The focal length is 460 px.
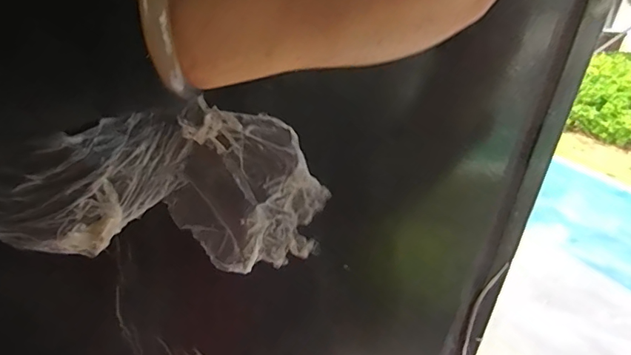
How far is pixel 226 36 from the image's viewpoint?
165mm

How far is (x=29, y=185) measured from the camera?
0.239 meters

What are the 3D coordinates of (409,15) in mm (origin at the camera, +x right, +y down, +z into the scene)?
(32, -57, 165)

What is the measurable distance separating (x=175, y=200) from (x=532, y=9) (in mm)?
245

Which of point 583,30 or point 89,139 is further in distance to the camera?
point 583,30

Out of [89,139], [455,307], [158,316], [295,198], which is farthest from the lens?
[455,307]

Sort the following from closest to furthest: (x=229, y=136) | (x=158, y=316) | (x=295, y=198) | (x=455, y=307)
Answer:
(x=229, y=136), (x=295, y=198), (x=158, y=316), (x=455, y=307)

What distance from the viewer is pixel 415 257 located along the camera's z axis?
1.185ft

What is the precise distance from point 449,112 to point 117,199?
0.220 meters

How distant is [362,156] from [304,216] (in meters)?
0.058

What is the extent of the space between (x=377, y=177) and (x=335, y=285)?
9.4cm

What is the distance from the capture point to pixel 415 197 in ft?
1.113

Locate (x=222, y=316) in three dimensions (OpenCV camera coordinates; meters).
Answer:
(-0.073, 0.108, 0.353)

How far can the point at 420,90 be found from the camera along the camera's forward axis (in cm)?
30.7

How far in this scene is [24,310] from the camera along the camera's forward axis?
0.320 metres

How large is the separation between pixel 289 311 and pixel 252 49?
0.819 feet

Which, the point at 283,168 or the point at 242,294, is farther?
the point at 242,294

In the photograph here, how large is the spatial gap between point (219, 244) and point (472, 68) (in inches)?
7.75

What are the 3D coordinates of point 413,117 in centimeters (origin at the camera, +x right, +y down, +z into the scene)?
(6.4, -4.0, 31.5)

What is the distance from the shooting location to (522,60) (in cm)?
30.1

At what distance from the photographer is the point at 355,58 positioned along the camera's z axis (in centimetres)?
17.7

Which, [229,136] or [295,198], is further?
[295,198]

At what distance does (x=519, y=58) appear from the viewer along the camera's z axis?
301 mm
